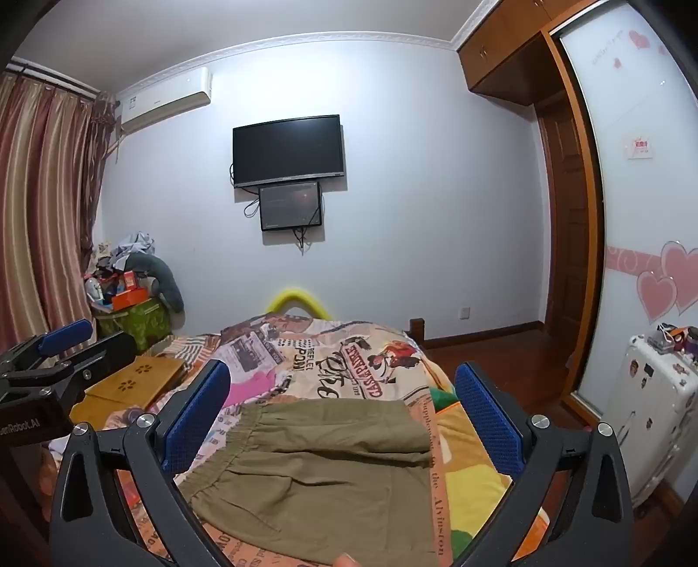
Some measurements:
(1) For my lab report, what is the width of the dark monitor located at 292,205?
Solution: 0.40 m
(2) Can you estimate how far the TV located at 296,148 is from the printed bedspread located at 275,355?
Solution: 1.32 m
